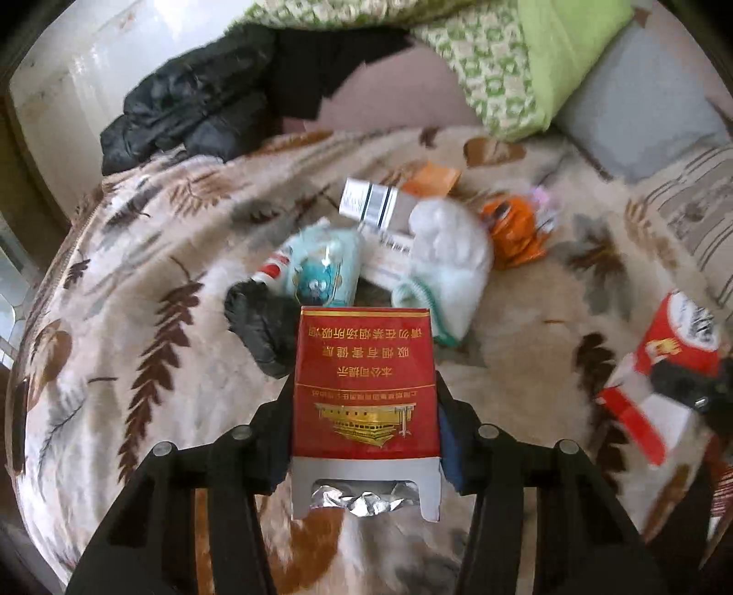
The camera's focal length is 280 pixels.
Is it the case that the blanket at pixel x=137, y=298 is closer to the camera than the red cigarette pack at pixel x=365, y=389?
no
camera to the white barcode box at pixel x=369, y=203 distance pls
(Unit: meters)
0.236 meters
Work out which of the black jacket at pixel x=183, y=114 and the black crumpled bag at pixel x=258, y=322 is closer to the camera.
the black crumpled bag
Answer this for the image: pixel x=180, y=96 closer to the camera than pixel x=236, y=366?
no
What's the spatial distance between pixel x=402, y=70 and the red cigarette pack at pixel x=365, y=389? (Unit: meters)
0.579 meters
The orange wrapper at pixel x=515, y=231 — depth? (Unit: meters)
0.211 meters
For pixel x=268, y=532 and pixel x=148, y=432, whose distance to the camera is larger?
pixel x=148, y=432
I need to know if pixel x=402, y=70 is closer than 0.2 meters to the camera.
no
